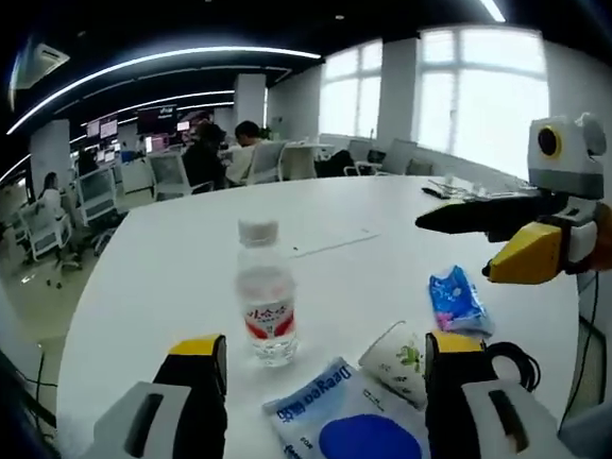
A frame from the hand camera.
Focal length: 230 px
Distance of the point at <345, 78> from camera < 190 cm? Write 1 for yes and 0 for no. 0
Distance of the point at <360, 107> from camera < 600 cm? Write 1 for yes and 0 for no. 1
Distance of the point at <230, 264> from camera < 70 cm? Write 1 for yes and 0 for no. 1
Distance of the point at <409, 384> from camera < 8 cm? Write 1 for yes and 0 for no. 0
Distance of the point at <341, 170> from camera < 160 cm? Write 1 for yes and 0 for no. 0
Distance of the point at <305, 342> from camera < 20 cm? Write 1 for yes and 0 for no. 0
